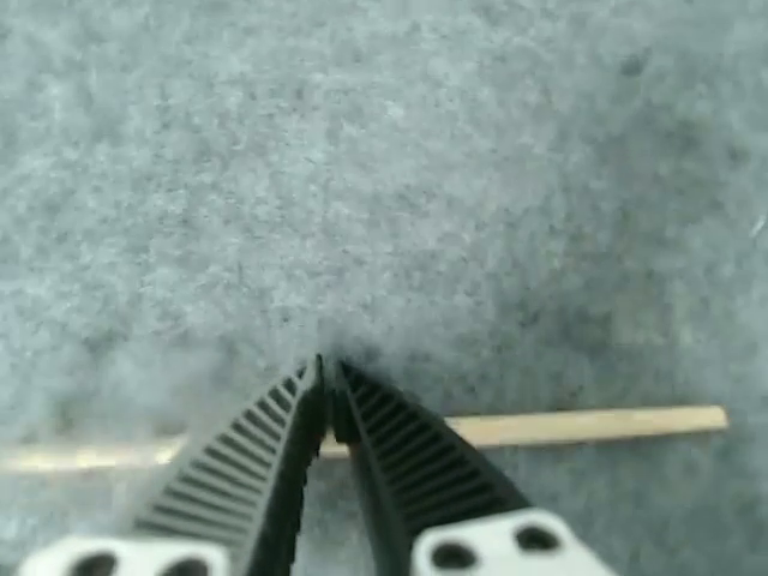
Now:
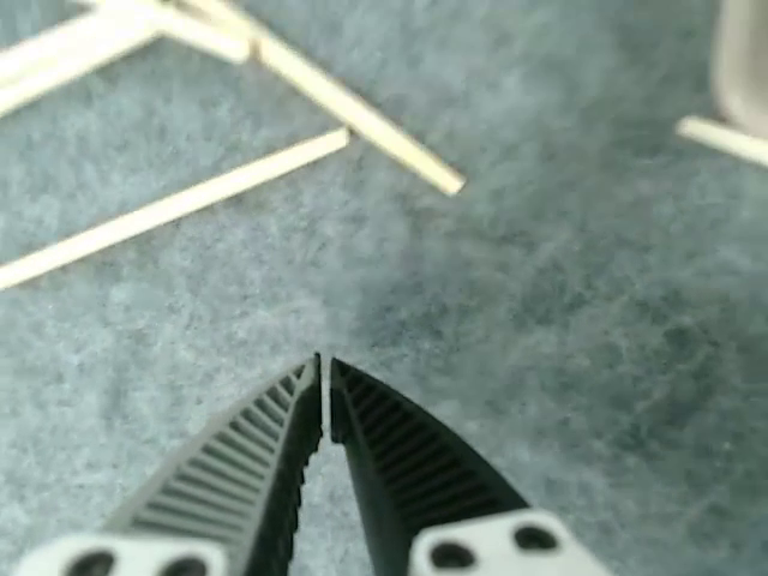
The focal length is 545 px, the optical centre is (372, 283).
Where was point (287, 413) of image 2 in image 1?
on the gripper
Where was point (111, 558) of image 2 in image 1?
on the gripper
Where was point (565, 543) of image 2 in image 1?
on the gripper
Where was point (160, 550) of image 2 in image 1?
on the gripper
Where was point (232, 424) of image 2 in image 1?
on the gripper
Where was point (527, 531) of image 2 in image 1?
on the gripper
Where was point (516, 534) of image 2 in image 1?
on the gripper
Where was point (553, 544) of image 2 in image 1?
on the gripper
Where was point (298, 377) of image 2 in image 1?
on the gripper
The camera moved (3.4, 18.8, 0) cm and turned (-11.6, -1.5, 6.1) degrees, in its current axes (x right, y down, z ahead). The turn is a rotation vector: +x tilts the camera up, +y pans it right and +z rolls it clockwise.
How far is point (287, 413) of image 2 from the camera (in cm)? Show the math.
Same point in image 1: it moves with the camera, so can't triangulate
Depth ≈ 10.7 cm
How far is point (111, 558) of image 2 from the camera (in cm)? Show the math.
Same point in image 1: it moves with the camera, so can't triangulate
Depth ≈ 7.2 cm
